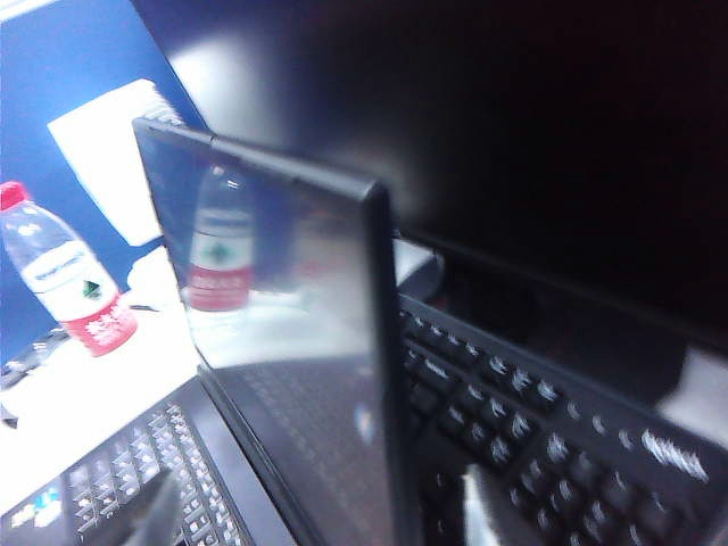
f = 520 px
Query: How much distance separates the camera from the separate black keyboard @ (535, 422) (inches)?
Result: 11.7
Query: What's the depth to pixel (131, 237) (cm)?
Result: 74.8
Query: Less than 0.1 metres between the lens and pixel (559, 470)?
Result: nope
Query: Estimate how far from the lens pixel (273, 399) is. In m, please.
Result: 0.293
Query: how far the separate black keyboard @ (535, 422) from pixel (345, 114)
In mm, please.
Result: 206
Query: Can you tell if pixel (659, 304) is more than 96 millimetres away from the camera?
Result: yep
